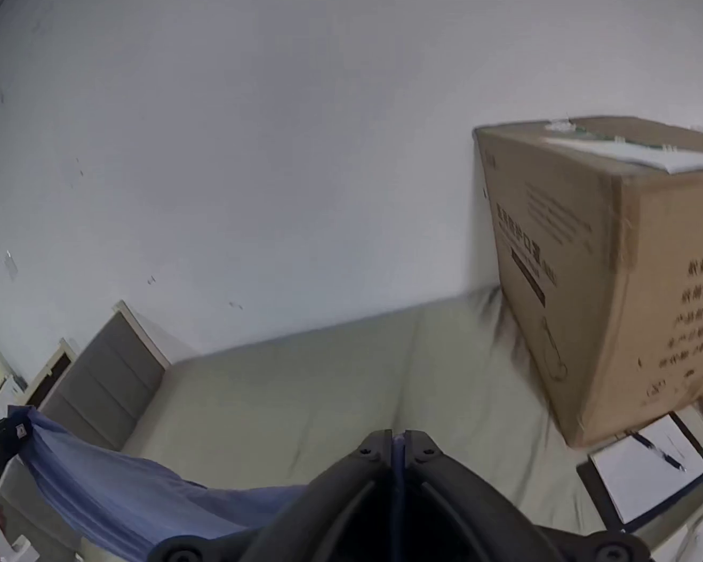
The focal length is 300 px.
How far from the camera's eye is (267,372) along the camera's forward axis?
3.138 ft

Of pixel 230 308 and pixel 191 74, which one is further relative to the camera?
pixel 230 308

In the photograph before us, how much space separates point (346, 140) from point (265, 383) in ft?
2.480

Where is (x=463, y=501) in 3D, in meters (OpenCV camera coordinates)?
(0.026, 0.053, 0.056)

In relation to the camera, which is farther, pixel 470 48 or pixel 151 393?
pixel 151 393

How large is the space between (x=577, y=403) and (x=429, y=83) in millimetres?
793

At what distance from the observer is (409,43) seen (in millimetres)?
619

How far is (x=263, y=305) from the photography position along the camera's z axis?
107.4cm

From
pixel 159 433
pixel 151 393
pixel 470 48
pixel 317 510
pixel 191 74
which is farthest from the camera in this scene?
pixel 151 393

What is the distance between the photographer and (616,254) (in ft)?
0.748

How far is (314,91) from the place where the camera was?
713mm

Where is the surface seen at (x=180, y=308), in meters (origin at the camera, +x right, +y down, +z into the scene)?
(-0.708, 0.099, 1.132)

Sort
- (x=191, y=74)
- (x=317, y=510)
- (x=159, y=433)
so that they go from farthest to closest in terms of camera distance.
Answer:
(x=159, y=433), (x=191, y=74), (x=317, y=510)

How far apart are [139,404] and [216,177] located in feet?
3.220

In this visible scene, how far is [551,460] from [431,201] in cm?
71.3

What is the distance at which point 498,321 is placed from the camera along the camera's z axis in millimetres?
772

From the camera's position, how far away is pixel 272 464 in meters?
0.630

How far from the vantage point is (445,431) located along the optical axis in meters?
0.555

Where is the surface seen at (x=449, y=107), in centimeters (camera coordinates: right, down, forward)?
(24.0, -46.3, 69.3)

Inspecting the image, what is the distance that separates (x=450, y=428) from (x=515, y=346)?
0.283m

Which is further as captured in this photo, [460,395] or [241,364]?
[241,364]

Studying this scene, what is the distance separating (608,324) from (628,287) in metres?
0.055

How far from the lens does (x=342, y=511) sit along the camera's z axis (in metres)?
0.059
